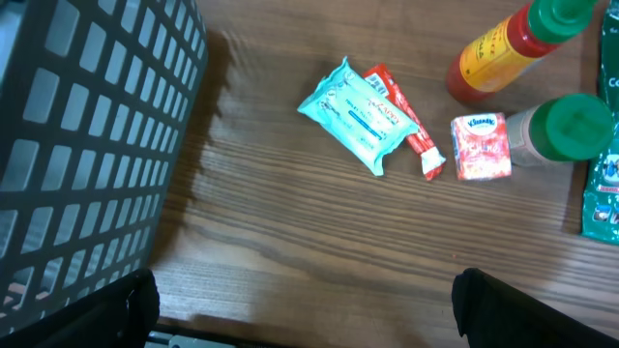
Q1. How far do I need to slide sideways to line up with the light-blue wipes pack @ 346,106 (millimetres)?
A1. right by 42 mm

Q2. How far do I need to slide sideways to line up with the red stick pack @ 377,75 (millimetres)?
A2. right by 82 mm

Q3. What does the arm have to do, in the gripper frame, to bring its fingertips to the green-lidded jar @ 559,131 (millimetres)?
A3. right by 240 mm, down by 22 mm, forward by 216 mm

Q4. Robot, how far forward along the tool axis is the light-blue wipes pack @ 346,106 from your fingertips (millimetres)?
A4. 286 mm

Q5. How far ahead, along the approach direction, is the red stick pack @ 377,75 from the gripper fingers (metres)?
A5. 0.327 m

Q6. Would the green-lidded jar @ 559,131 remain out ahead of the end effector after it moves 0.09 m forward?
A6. yes

